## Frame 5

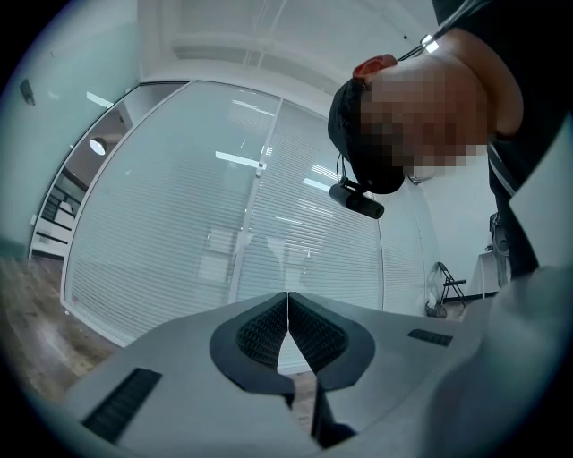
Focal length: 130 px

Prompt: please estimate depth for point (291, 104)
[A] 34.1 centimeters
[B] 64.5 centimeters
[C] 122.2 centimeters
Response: C

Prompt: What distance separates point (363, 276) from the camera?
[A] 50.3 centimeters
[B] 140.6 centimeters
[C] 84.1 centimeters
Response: C

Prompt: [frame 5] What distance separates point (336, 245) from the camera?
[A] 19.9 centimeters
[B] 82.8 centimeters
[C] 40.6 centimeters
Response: B

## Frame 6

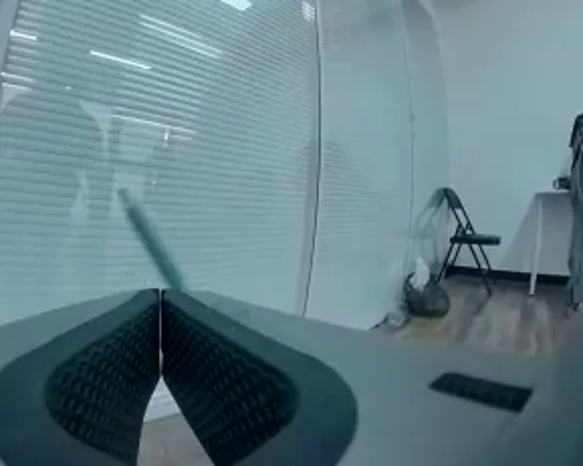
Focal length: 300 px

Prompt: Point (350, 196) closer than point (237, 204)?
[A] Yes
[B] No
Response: B

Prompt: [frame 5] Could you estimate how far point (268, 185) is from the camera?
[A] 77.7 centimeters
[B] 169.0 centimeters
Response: A

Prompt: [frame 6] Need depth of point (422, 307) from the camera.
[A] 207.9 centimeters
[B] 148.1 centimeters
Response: A

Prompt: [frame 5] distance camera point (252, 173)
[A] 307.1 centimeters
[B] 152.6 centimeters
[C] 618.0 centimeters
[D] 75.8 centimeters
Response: D

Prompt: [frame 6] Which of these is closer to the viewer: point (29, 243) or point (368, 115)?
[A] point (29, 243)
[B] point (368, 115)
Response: A

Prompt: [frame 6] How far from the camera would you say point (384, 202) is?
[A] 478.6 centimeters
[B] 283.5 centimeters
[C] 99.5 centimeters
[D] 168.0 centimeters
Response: D

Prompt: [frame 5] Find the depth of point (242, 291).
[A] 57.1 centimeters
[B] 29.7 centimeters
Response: A

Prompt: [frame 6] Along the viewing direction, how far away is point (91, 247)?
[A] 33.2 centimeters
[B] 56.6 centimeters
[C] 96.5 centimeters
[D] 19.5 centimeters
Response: B

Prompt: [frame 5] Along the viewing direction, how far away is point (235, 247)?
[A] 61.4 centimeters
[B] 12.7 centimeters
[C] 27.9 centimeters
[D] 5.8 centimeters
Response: A

